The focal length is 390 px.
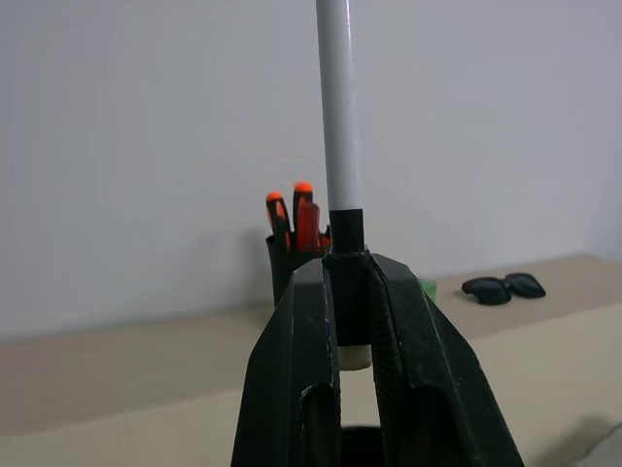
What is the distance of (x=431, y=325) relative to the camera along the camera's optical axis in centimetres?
6.8

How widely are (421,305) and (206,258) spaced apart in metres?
0.48

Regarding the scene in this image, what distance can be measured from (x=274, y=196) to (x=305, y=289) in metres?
0.39

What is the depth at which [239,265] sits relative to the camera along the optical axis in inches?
21.19

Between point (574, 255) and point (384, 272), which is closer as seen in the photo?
point (384, 272)

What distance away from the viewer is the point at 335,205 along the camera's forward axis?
0.321 ft

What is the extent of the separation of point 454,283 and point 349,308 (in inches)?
23.17

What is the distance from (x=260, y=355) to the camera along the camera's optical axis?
66 millimetres

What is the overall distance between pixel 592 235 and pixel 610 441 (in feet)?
2.26

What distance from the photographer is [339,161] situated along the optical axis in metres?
0.10

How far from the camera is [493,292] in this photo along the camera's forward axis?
563 mm

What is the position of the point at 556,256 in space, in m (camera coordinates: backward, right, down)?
(-0.791, 0.514, 0.044)

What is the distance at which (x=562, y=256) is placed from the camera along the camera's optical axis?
2.598ft

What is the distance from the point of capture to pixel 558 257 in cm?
78.8

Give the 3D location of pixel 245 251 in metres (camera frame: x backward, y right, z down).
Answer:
(-0.537, -0.091, 0.023)

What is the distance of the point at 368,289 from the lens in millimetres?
93

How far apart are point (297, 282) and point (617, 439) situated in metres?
0.33

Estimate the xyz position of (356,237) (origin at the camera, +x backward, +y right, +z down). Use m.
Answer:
(-0.097, 0.012, 0.001)

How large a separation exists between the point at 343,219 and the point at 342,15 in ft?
0.16
